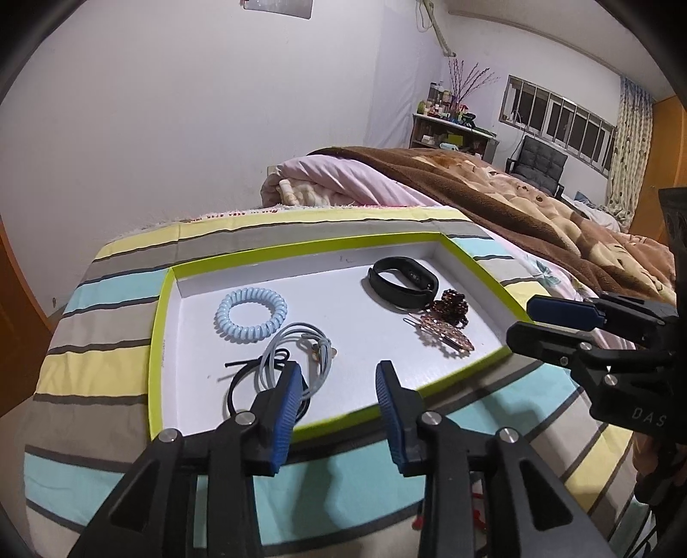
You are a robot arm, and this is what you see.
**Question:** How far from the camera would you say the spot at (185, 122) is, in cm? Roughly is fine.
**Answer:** About 76cm.

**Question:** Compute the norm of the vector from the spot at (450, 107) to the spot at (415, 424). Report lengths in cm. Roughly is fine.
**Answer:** Looks like 279cm.

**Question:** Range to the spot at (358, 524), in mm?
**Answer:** Looks like 101mm.

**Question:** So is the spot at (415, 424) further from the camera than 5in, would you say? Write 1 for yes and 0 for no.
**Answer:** 0

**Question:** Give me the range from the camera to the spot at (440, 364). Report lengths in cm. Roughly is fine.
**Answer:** Depth: 18cm.

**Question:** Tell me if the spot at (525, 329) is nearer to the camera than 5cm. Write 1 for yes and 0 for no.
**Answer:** 0

